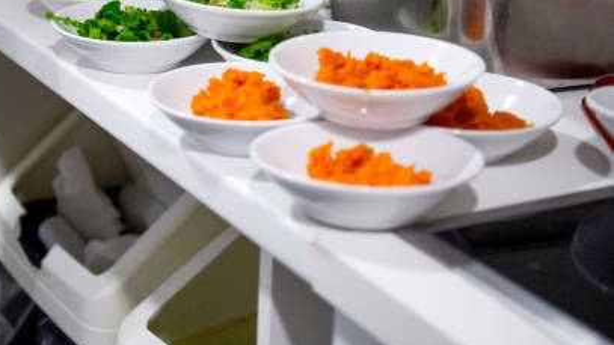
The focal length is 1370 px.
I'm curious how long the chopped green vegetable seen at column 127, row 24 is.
14.5 cm.
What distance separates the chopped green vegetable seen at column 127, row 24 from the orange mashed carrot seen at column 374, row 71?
31.4 cm.
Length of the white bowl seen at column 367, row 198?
17.1 cm.
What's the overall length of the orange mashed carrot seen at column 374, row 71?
10.3 cm.
